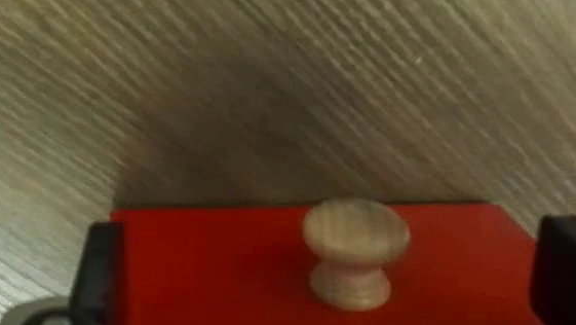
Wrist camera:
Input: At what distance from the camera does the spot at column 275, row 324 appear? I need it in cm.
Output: 16.7cm.
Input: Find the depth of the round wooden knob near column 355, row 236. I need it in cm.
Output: 17.3cm.
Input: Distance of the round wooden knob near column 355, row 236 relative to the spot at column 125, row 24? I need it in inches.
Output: 3.2in.
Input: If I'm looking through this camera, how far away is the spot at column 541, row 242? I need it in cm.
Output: 16.5cm.
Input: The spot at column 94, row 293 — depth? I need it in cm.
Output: 12.4cm.
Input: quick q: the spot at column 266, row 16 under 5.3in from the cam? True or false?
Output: False.
